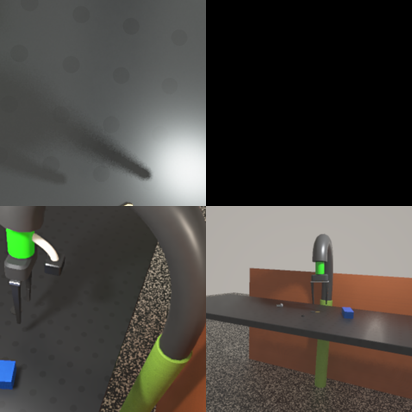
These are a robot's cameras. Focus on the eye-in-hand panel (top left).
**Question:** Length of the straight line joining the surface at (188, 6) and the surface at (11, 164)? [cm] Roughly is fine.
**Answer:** roughly 21 cm

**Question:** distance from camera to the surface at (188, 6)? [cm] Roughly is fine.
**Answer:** Somewhere near 18 cm.

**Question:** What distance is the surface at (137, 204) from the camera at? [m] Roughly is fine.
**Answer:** The surface at (137, 204) sits about 0.17 m away.

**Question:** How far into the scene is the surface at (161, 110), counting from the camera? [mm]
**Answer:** I'd say 177 mm.

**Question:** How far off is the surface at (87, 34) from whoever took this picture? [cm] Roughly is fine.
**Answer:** I'd say 19 cm.

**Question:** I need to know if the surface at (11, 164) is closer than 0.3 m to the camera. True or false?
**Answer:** True.

